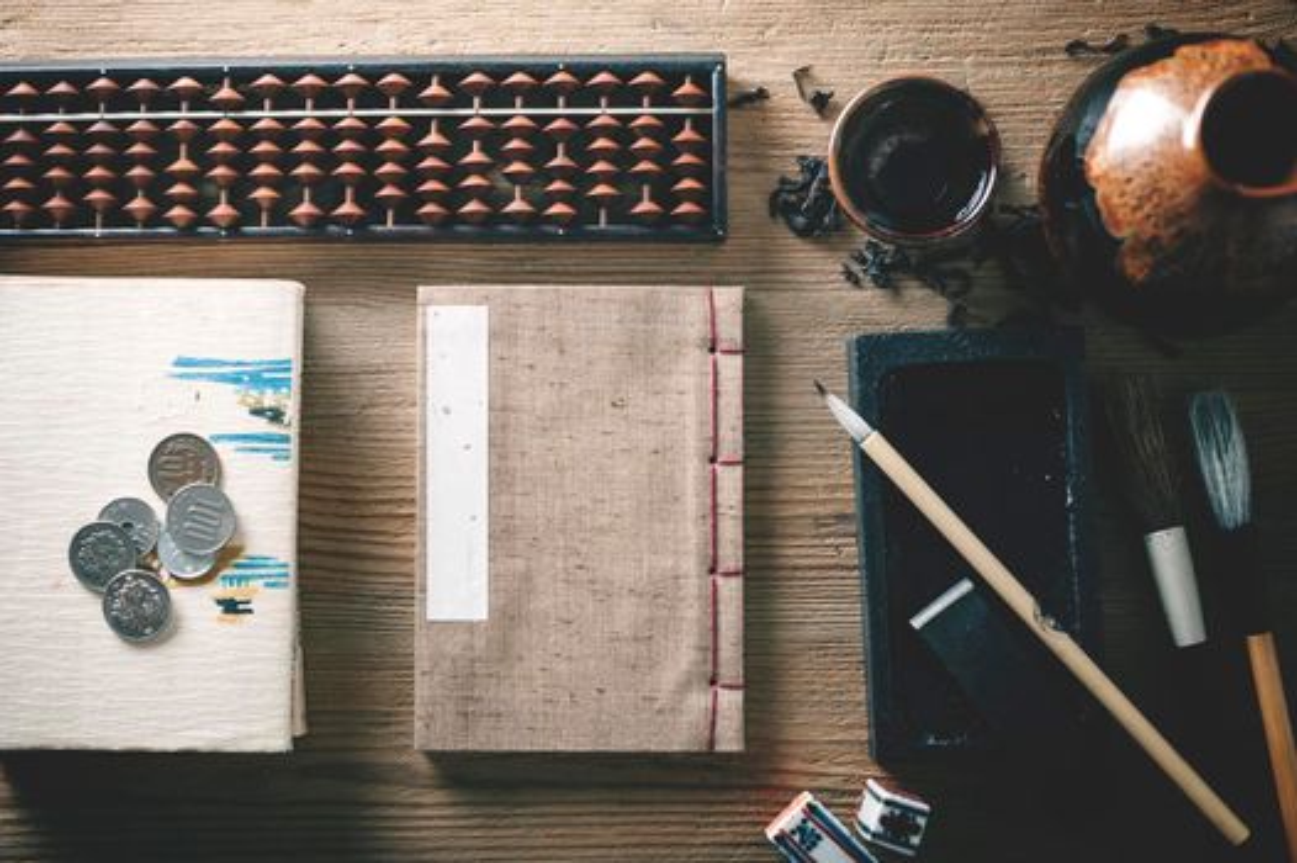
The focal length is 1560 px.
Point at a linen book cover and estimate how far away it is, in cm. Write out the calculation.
Location: (578, 519)
Endpoints: (578, 287), (583, 750)
Span in pixels = √((583 − 578)² + (750 − 287)²) = 463 px
True span ≈ 15.4 cm
Depth = focal length × true span / span in pixels = 1560 × 15.4 / 463 = 51.9 cm
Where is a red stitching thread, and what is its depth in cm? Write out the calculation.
Location: (713, 516)
Endpoints: (713, 289), (713, 748)
Span in pixels = 748 − 289 = 459 px
True span ≈ 15.2 cm
Depth = focal length × true span / span in pixels = 1560 × 15.2 / 459 = 51.7 cm
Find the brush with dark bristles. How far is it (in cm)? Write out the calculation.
Location: (1034, 617)
Endpoints: (817, 380), (1246, 839)
Span in pixels = √((1246 − 817)² + (839 − 380)²) = 628 px
True span ≈ 20.0 cm
Depth = focal length × true span / span in pixels = 1560 × 20.0 / 628 = 49.7 cm
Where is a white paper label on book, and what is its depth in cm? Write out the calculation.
Location: (457, 462)
Endpoints: (454, 306), (457, 620)
Span in pixels = √((457 − 454)² + (620 − 306)²) = 314 px
True span ≈ 10.4 cm
Depth = focal length × true span / span in pixels = 1560 × 10.4 / 314 = 51.7 cm
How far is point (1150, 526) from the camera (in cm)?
51.3
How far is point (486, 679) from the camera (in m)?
0.514
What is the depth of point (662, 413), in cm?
51.9
